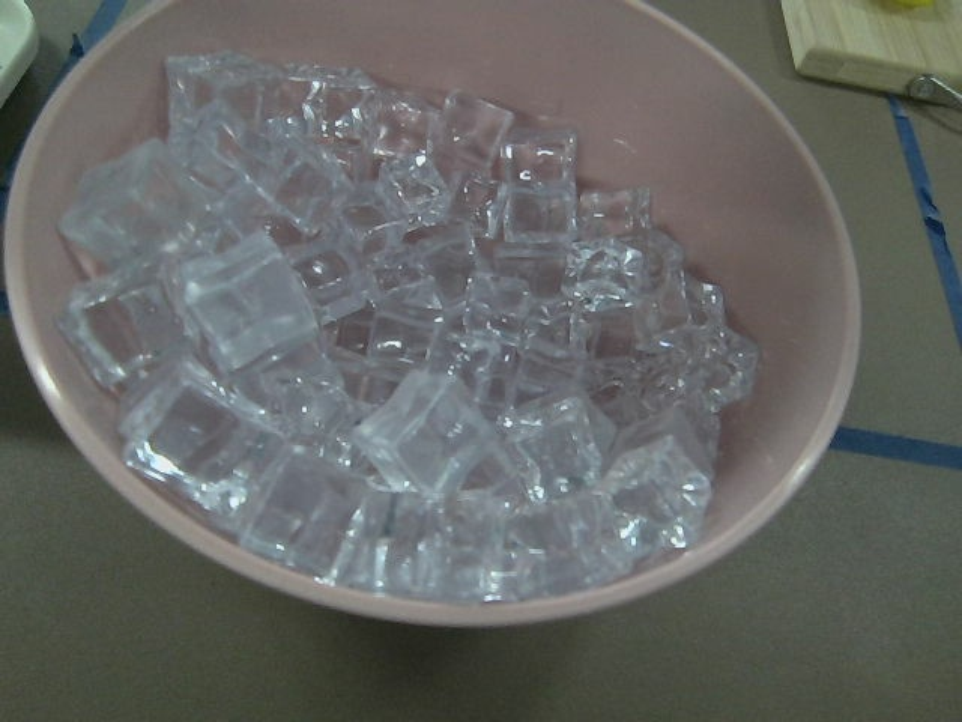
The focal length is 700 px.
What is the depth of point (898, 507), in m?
0.258
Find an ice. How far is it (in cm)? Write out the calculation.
Position in the image: (245, 301)
Endpoints: (193, 322), (298, 279)
Size in pixels = √((298 - 193)² + (322 - 279)²) = 113 px
Actual size ≈ 2.6 cm
Depth = focal length × actual size / size in pixels = 700 × 2.6 / 113 = 16.1 cm
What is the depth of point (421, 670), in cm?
20.5
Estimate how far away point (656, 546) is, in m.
0.147
